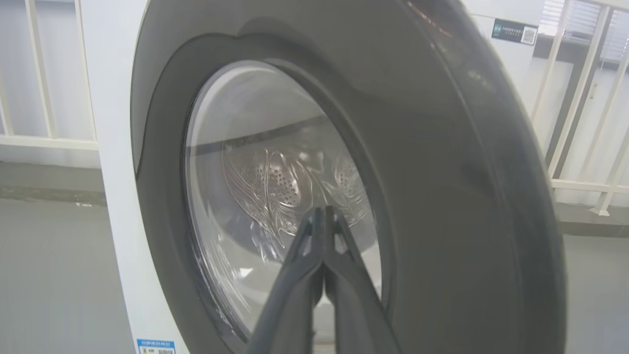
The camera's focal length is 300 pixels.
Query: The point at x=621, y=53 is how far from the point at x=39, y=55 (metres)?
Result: 2.25 metres
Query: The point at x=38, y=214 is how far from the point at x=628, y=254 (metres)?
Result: 2.35 metres
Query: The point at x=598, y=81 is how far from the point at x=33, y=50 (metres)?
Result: 2.20 metres
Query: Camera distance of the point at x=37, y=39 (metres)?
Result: About 1.03 metres from the camera.
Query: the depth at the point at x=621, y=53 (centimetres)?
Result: I'd say 111 centimetres.
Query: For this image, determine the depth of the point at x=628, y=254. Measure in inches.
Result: I'd say 46 inches.
